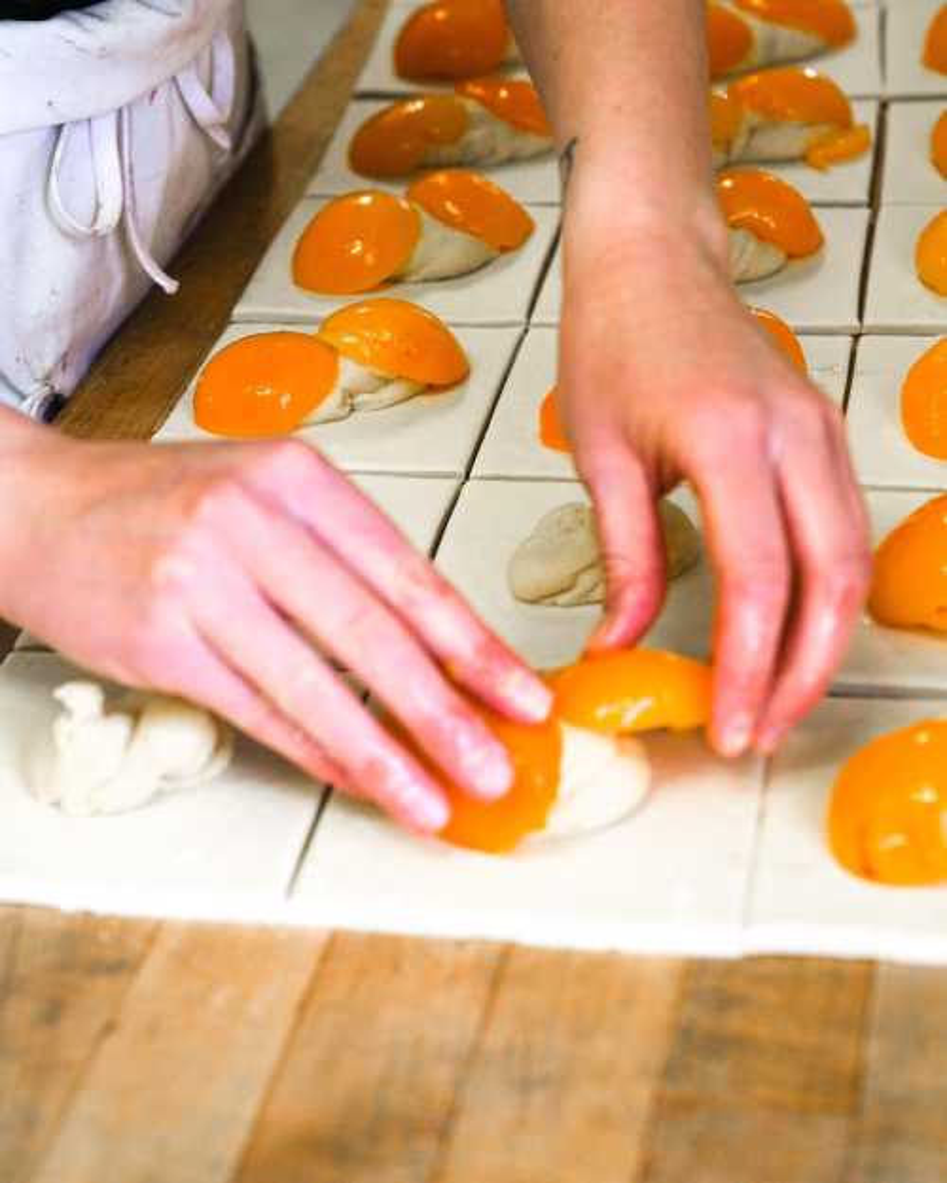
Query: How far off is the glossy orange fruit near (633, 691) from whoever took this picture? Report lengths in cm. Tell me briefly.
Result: 74.7 cm from the camera.
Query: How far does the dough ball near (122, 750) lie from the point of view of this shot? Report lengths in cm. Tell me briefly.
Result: That's 76.7 cm.
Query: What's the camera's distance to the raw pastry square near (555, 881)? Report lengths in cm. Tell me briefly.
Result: Maybe 73.6 cm.
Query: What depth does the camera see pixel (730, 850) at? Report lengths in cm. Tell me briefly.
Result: Close to 73.9 cm.
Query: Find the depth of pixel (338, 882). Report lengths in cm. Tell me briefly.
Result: Roughly 74.4 cm from the viewpoint.
